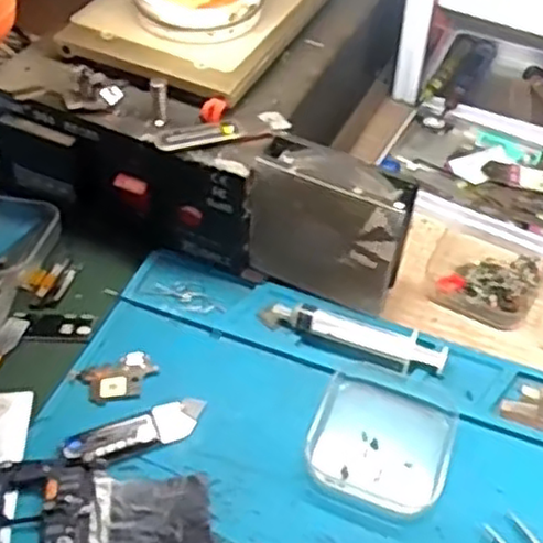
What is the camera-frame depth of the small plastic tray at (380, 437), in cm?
36.9
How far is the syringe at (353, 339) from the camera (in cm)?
40.6
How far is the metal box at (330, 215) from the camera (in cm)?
41.7
